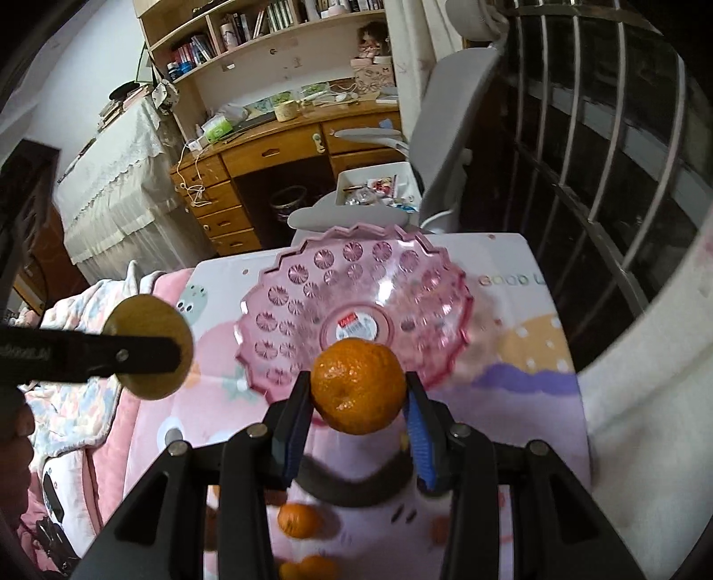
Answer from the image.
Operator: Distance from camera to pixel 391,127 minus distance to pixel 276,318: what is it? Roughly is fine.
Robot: From the viewpoint, pixel 391,127 is farther than pixel 276,318 by approximately 540mm.
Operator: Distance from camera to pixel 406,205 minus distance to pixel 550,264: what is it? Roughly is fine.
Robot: From the viewpoint, pixel 406,205 is farther than pixel 550,264 by approximately 262mm.
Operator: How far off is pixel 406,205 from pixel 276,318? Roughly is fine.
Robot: The distance from pixel 276,318 to pixel 406,205 is 580mm.
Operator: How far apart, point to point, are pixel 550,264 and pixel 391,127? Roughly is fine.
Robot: The real-world distance between pixel 550,264 and pixel 391,127 is approximately 776mm.
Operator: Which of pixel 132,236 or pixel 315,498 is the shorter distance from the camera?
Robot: Comparing pixel 132,236 and pixel 315,498, the smaller distance from the camera belongs to pixel 315,498.
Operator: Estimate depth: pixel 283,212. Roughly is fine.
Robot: Measured from the camera, pixel 283,212 is 1448mm away.
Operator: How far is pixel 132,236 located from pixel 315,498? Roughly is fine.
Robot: The vector from pixel 132,236 to pixel 315,498 has a length of 1777mm.
